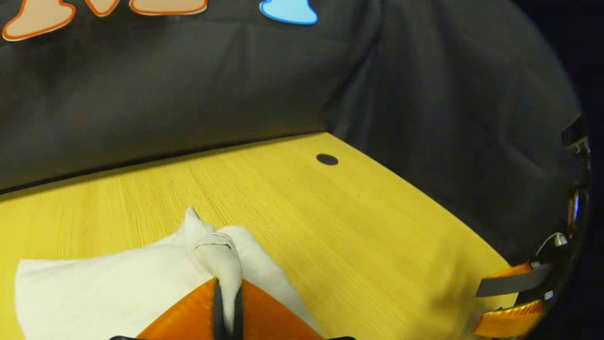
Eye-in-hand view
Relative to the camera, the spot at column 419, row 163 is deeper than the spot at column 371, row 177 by 15.8 cm.
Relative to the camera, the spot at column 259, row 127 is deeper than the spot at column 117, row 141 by 23.0 cm.
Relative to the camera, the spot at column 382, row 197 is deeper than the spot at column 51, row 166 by 32.1 cm.
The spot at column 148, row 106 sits 34.2 cm from the camera.
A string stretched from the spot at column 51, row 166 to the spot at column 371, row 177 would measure 73.4 cm.
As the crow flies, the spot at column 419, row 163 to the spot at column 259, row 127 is 58.5 cm.
